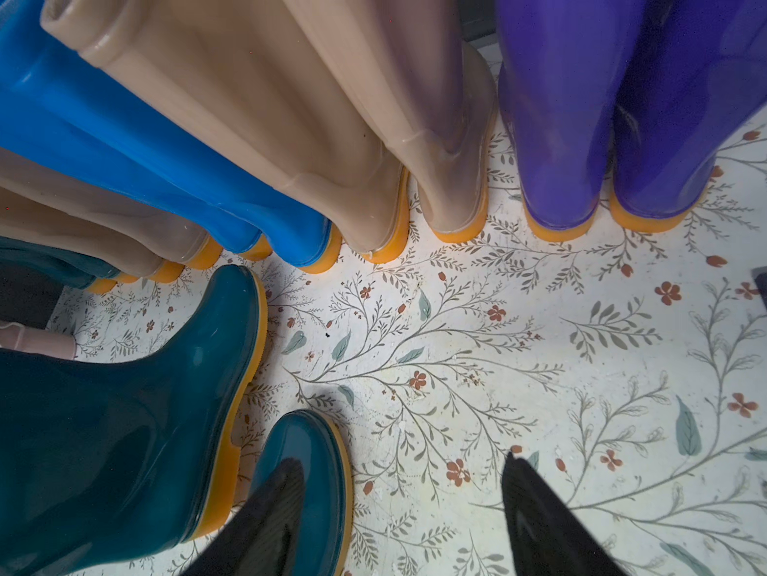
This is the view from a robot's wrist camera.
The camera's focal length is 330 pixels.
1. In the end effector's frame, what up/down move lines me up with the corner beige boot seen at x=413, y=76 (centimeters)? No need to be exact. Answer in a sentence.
The up/down offset of the corner beige boot seen at x=413, y=76 from the tool axis, in the end effector's frame, is 10 centimeters up.
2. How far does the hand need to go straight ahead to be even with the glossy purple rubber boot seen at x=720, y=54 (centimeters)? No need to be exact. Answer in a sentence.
In the gripper's forward direction, the gap from the tips to the glossy purple rubber boot seen at x=720, y=54 measures 11 centimeters.
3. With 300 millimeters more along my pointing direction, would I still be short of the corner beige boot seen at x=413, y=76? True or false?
false
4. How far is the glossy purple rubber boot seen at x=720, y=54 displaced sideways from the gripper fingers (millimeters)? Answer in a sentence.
The lateral move that lines the hand up with the glossy purple rubber boot seen at x=720, y=54 is 134 millimeters to the right.
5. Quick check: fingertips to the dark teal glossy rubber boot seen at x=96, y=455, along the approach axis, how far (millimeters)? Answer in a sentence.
The gripper's remaining advance to be level with the dark teal glossy rubber boot seen at x=96, y=455 is 88 millimeters.
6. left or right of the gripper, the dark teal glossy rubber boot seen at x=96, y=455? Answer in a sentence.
The side of the gripper that the dark teal glossy rubber boot seen at x=96, y=455 is on is the left.
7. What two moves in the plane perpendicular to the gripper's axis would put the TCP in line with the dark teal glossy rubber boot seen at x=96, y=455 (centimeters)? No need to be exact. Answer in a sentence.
To line the gripper up with the dark teal glossy rubber boot seen at x=96, y=455 in its own frame, it should move 21 centimeters to the left and 11 centimeters down.
